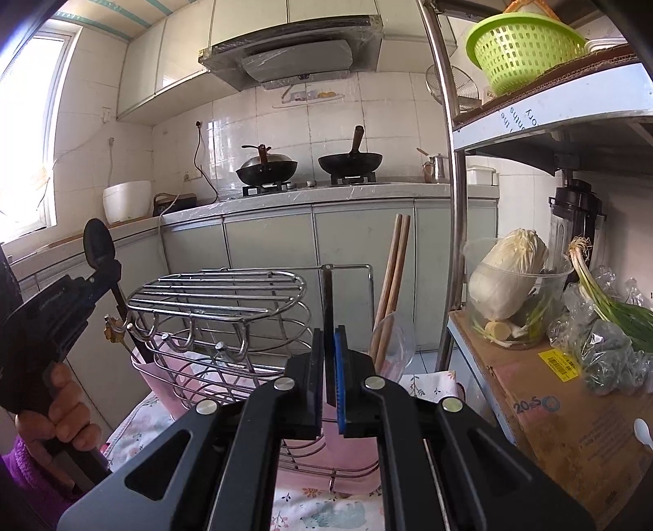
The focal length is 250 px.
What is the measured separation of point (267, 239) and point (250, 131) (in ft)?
2.920

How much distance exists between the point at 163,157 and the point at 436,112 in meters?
1.940

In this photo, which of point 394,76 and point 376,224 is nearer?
point 376,224

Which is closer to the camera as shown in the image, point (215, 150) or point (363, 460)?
point (363, 460)

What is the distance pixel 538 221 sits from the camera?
0.596m

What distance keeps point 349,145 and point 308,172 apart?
0.297 meters

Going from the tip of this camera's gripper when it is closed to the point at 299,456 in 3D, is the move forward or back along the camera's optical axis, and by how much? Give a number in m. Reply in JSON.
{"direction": "forward", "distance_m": 0.063}

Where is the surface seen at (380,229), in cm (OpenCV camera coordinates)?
(20.3, -15.3, 94.7)

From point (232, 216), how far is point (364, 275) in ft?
1.976

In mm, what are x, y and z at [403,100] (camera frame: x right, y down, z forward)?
(468, -1032, 1237)

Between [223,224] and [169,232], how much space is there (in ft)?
1.069

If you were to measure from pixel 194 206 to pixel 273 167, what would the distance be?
0.665 meters

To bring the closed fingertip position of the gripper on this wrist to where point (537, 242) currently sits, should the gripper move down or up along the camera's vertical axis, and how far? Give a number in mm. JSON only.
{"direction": "up", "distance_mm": 90}

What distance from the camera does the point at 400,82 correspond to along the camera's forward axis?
1.197m

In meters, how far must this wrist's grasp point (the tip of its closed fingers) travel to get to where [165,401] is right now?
0.239

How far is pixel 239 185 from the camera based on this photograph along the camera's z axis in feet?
4.949

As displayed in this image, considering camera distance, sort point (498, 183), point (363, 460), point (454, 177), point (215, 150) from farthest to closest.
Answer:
point (215, 150)
point (498, 183)
point (454, 177)
point (363, 460)

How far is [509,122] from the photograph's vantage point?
0.215 meters

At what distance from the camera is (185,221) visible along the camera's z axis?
3.342 feet

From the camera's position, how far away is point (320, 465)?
0.649 feet

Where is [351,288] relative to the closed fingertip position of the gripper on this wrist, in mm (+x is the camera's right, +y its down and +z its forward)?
(98, 41, 911)

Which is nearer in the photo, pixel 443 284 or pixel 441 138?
pixel 443 284

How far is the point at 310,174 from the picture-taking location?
56.99 inches

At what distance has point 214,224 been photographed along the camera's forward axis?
101.1 centimetres

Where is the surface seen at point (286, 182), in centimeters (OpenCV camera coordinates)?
(-22.1, -46.9, 129.4)

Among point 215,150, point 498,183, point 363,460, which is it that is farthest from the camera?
point 215,150

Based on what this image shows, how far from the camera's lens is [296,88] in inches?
50.31
